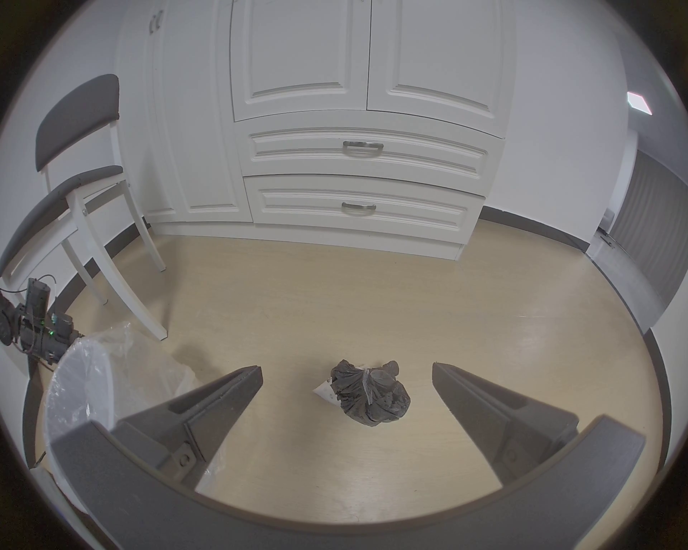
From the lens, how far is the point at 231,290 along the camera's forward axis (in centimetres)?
51.1

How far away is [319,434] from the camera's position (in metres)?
0.260

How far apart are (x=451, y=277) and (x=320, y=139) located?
1.930ft

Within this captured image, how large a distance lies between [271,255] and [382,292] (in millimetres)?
411

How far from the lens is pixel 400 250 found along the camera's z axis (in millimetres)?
659

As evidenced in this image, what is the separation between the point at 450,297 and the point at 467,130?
1.556 ft

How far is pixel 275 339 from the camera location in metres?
0.402

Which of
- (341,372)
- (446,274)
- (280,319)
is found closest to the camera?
(341,372)

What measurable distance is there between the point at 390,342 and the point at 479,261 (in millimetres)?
556

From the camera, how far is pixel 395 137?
41.1 centimetres

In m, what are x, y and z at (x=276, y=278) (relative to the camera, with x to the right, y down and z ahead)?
(-0.208, 0.008, 0.556)

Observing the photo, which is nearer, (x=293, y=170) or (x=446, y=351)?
(x=446, y=351)

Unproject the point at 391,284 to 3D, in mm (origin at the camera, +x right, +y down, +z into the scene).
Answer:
(143, 27, 546)

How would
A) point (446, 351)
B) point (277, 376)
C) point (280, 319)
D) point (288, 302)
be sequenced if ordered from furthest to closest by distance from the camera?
1. point (288, 302)
2. point (280, 319)
3. point (446, 351)
4. point (277, 376)

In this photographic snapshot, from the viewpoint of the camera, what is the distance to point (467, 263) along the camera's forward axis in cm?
64.2

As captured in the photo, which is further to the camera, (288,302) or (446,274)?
(446,274)

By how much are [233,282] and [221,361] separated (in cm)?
26.6

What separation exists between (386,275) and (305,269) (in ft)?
0.854

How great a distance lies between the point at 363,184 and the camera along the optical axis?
0.516 metres

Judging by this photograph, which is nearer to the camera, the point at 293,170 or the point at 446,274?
the point at 293,170

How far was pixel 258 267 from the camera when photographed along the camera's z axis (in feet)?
1.945

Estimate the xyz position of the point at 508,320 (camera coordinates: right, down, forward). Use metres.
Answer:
(0.494, 0.135, 0.438)

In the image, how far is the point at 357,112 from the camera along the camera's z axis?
1.257 ft
